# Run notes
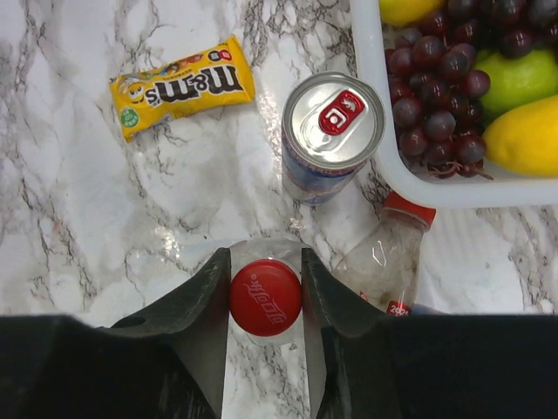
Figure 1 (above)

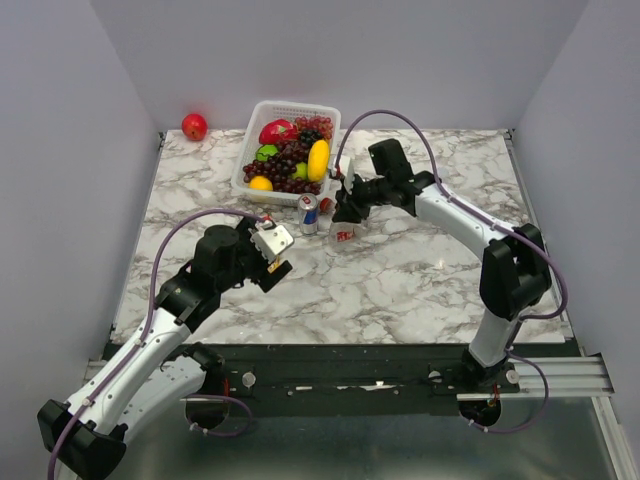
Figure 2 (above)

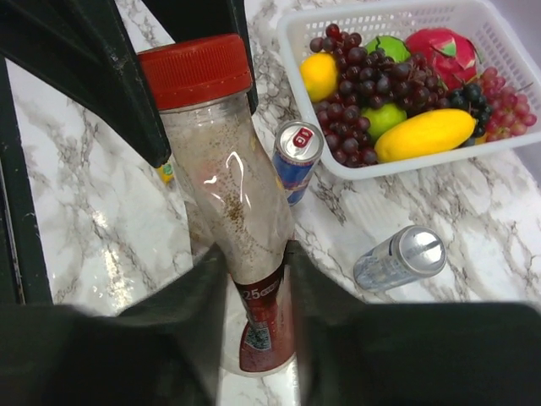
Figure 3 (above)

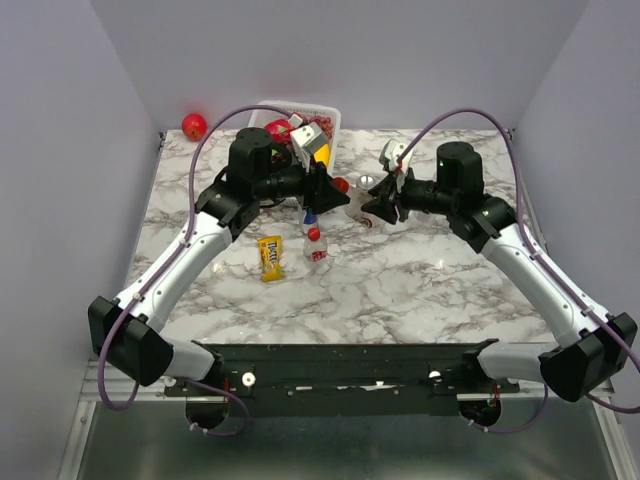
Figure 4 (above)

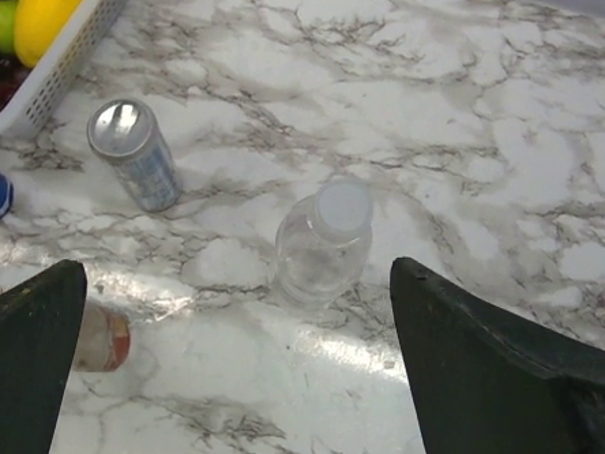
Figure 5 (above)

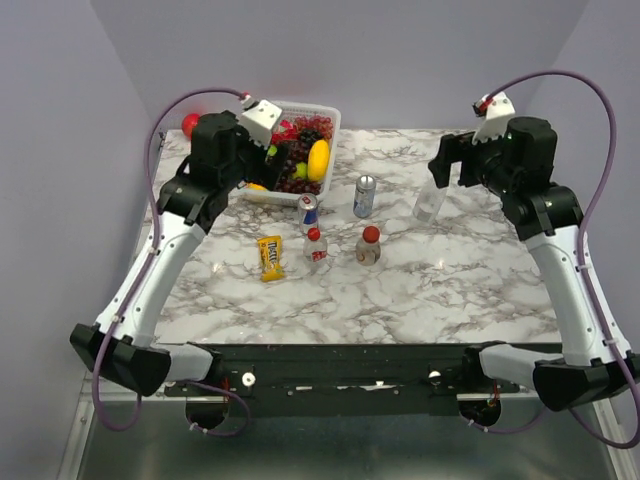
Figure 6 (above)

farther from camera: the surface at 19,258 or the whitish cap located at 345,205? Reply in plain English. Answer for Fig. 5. It's the surface at 19,258.
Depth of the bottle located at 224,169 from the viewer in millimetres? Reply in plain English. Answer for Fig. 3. 119 mm, roughly.
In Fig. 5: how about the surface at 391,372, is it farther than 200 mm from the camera Yes
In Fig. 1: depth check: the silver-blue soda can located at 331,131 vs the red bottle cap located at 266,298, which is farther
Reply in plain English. The silver-blue soda can is further.
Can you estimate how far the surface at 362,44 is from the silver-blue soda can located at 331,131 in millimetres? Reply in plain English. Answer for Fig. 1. My estimate is 74 mm.
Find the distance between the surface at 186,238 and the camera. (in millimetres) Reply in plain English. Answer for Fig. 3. The camera is 437 mm from the surface at 186,238.
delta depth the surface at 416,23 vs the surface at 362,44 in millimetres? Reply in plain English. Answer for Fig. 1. Just about 72 mm.
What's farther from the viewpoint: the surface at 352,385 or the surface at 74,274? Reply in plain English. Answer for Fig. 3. The surface at 74,274 is the farther one.
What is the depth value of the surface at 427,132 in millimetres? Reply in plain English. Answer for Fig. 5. Roughly 540 mm from the viewpoint.
